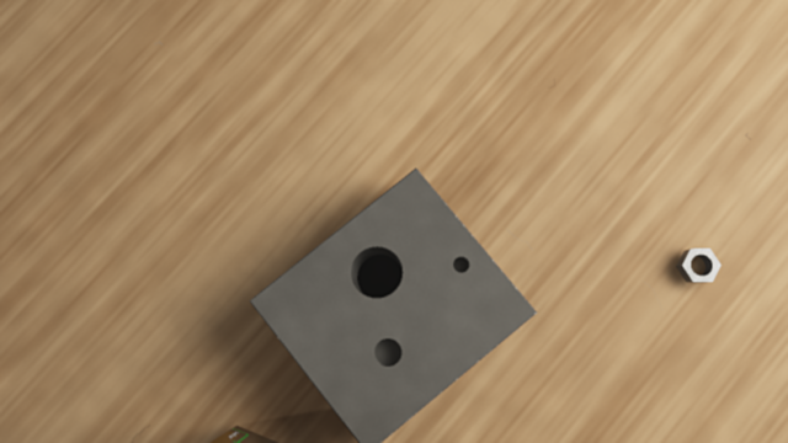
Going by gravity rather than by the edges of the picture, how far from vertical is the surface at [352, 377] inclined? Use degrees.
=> 90 degrees
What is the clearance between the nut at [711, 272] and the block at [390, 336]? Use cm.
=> 6.5 cm
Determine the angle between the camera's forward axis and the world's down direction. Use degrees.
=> 8 degrees
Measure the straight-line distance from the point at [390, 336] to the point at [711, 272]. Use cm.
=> 12.9 cm
